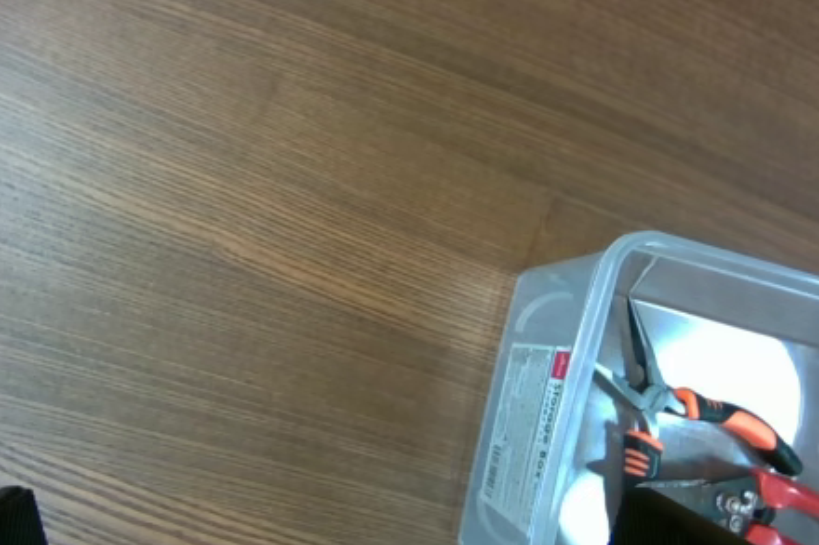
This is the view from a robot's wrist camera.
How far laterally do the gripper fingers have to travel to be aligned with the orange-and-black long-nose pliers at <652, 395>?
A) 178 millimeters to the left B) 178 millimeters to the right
B)
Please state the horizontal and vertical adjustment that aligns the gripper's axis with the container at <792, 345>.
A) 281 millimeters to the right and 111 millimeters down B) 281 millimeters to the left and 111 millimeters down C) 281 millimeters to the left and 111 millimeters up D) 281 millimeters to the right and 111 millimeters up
A)
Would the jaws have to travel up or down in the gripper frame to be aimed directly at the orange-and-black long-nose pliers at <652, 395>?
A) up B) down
B)
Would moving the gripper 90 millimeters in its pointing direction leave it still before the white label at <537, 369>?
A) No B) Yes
B)
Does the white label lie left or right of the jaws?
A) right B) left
A)
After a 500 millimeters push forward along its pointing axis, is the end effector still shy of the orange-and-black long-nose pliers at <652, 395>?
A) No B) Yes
A)
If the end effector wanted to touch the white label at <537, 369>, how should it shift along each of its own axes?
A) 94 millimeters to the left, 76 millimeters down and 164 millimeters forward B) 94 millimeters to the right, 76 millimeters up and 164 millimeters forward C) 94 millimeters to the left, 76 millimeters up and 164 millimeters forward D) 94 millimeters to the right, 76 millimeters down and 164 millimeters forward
D)
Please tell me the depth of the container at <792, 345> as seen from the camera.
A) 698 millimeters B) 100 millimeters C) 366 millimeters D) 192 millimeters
C)
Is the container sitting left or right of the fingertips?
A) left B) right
B)
